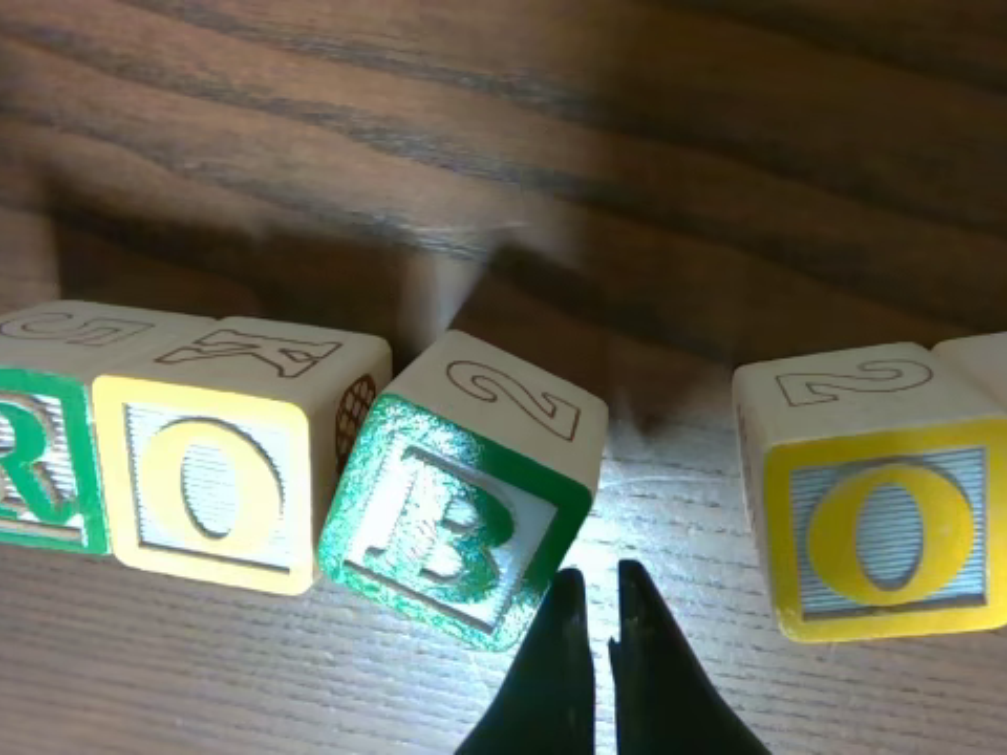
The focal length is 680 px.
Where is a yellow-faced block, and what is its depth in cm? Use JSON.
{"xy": [884, 449], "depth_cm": 8.0}
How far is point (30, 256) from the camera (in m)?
0.115
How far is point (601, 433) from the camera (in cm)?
10.1
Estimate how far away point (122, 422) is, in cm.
8.8
